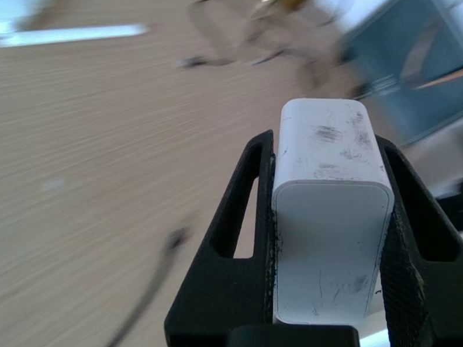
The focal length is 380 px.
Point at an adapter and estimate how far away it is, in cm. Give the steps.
Pixel: (331, 205)
Edges: (274, 210), (391, 213)
Apparent size = √((391 − 274)² + (213 − 210)²) = 117 px
Actual size ≈ 2.9 cm
Depth = focal length × actual size / apparent size = 380 × 2.9 / 117 = 9.4 cm
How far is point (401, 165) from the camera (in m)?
0.111
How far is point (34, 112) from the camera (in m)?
0.418
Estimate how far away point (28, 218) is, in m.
0.365
